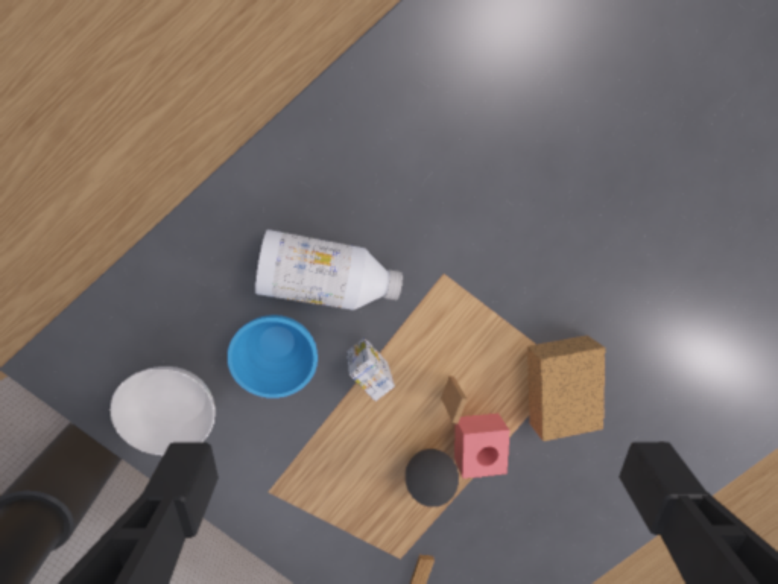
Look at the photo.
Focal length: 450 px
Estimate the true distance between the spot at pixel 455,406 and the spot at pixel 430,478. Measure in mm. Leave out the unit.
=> 90
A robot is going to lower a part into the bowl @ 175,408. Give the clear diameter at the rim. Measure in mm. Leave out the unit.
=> 101
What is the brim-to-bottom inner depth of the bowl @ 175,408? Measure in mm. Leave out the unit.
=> 34
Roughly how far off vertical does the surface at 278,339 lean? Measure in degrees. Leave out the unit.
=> 90
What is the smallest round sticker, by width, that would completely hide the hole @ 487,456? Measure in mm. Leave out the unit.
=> 28
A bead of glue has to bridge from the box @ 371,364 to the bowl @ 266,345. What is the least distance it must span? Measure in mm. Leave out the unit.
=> 34
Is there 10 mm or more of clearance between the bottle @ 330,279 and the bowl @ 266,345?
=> Yes.
